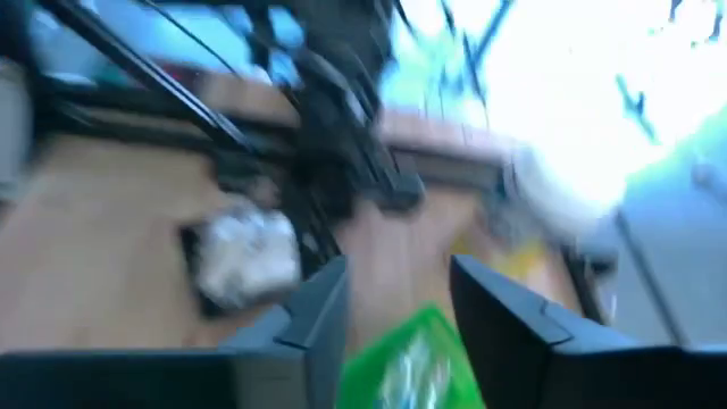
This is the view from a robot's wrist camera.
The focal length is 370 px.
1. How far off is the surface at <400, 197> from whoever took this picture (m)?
0.337
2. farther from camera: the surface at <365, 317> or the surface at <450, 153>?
surface at <450, 153>
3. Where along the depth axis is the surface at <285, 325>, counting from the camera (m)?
0.064
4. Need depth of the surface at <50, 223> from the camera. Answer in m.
0.392
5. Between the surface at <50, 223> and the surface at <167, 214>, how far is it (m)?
0.113
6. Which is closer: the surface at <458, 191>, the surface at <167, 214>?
surface at <167, 214>
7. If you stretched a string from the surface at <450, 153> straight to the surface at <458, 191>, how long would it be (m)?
0.063
